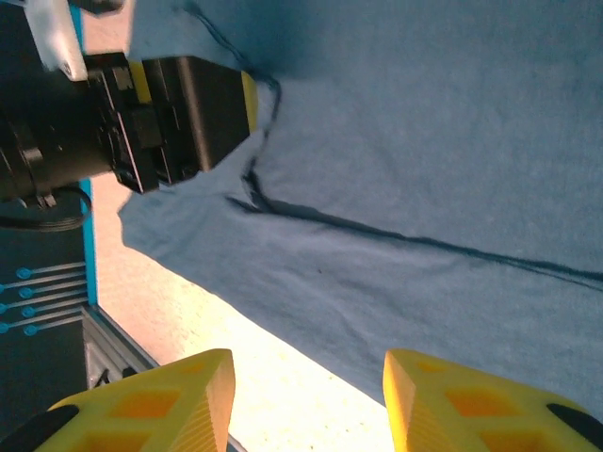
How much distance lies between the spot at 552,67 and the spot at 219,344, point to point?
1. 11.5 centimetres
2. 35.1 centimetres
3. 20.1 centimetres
2. 35.1 centimetres
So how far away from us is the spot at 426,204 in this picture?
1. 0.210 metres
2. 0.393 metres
1. 0.210 metres
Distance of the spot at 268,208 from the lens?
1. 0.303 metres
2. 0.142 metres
1. 0.303 metres
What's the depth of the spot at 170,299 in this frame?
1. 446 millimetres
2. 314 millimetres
1. 446 millimetres
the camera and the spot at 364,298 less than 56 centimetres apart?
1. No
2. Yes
2. Yes
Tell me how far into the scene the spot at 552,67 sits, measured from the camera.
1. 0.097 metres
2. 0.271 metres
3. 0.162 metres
3. 0.162 metres
